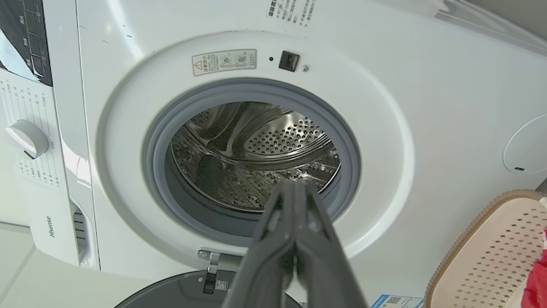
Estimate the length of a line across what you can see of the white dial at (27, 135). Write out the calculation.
Physical size ≈ 5.2 cm
Edges: (17, 122), (41, 153)
Apparent size = √((41 − 17)² + (153 − 122)²) = 39 px
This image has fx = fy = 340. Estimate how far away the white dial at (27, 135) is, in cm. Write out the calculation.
Depth = focal length × physical size / apparent size = 340 × 5.2 / 39 = 45.3 cm
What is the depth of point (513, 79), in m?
0.423
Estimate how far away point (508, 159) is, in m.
0.507
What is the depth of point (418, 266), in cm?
67.3
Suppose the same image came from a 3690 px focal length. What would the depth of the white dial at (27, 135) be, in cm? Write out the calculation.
Depth = focal length × physical size / apparent size = 3690 × 5.2 / 39 = 492.0 cm
